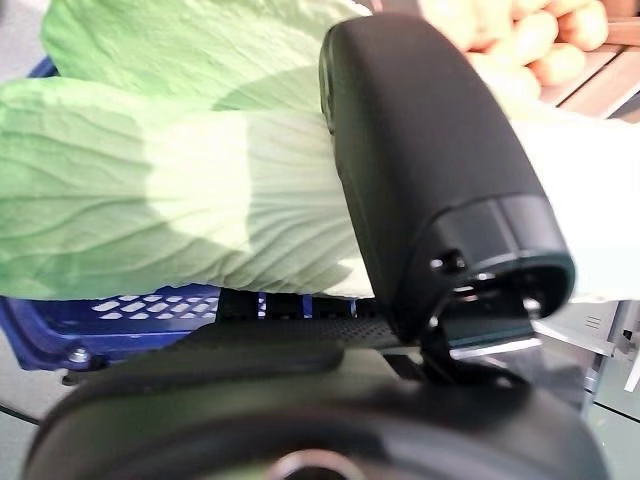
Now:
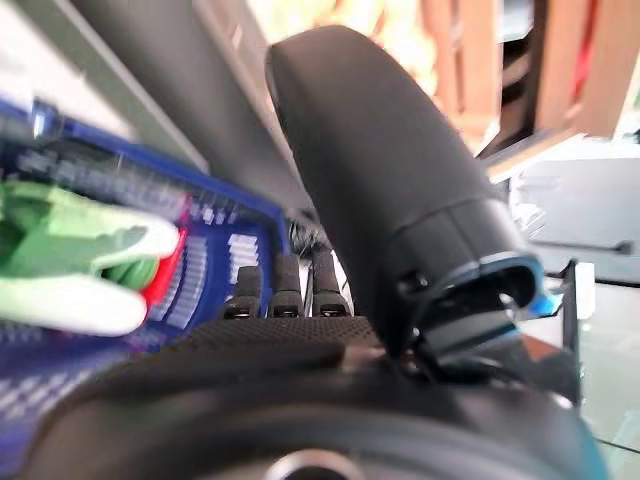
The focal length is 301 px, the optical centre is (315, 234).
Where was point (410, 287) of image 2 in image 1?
on the gripper
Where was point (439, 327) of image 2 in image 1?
on the gripper
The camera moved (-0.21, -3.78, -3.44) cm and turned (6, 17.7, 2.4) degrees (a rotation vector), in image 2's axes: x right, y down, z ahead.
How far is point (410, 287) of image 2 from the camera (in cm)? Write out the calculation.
Match in image 1: it moves with the camera, so can't triangulate
Depth by eye ≈ 5.5 cm
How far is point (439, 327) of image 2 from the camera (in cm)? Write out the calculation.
Match in image 1: it moves with the camera, so can't triangulate
Depth by eye ≈ 5.8 cm
